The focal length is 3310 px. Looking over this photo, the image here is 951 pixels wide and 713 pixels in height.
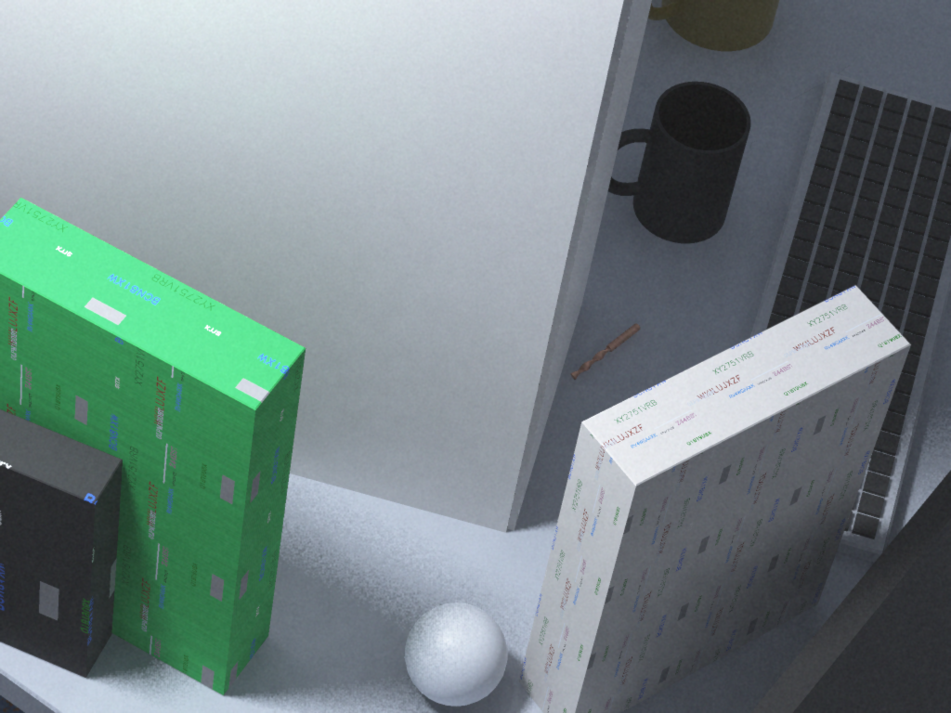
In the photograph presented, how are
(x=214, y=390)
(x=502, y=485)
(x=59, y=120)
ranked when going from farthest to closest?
(x=502, y=485)
(x=59, y=120)
(x=214, y=390)

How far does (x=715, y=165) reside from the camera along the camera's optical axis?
2.37 meters

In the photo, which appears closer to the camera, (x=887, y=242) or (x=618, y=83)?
(x=618, y=83)

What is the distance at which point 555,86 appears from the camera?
6.281 ft

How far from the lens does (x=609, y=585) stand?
79.20 inches

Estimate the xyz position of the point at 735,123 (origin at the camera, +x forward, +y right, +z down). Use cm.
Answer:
(240.5, 18.9, -17.0)

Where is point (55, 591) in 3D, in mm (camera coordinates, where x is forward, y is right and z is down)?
(2078, -264, 148)

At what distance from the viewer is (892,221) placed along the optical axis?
2.45 m

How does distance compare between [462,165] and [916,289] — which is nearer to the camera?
[462,165]

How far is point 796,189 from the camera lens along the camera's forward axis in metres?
2.46

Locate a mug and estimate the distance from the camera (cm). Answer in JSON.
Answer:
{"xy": [687, 162], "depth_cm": 236.5}

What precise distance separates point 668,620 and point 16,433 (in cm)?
43.1

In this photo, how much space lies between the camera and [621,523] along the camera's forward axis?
77.36 inches

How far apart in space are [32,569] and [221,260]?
229 millimetres

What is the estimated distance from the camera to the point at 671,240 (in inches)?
95.75

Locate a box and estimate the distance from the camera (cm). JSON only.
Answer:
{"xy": [169, 428], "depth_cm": 196.4}

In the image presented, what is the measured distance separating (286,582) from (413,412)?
14.5 cm

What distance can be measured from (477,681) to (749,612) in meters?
0.19

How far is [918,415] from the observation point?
2344 millimetres
